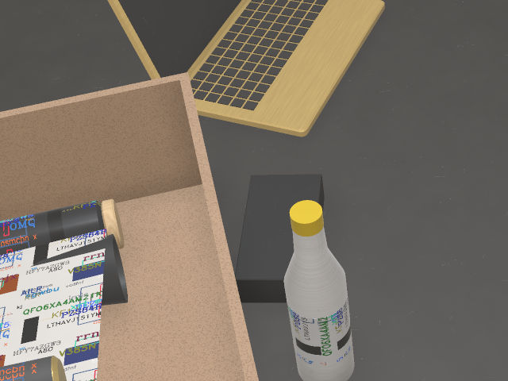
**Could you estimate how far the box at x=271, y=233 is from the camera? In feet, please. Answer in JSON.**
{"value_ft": 4.1}

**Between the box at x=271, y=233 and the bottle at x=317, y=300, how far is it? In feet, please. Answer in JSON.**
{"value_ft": 0.7}

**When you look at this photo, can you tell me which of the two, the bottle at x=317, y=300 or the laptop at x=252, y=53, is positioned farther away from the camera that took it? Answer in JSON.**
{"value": "laptop"}

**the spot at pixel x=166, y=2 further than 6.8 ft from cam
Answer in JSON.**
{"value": false}

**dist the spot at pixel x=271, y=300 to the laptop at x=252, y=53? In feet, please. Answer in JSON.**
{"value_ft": 1.5}

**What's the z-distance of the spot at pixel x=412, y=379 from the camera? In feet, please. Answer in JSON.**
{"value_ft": 3.7}

